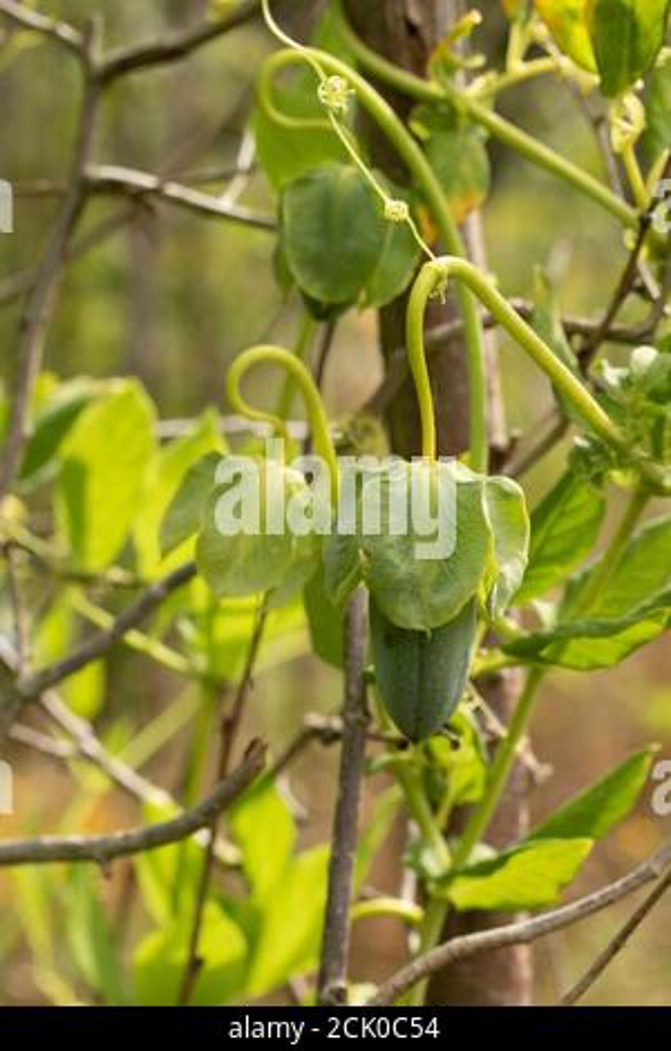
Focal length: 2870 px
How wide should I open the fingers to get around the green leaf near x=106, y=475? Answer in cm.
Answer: 2.2
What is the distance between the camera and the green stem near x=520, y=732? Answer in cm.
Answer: 55.1
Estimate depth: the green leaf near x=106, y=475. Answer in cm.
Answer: 72.5
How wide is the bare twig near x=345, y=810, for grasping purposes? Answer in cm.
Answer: 0.4
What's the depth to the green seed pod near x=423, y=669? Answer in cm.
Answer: 45.9
